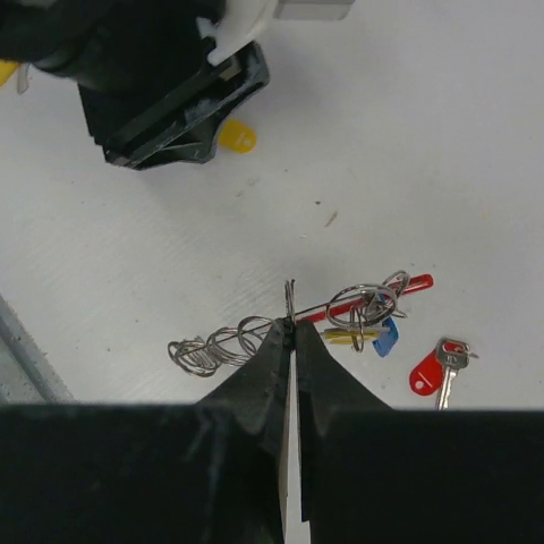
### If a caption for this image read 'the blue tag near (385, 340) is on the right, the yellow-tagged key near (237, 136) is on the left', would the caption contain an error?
no

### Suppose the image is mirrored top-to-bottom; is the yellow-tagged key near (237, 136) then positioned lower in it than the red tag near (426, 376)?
yes

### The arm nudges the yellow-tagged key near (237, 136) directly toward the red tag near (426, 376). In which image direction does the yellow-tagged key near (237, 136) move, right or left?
right

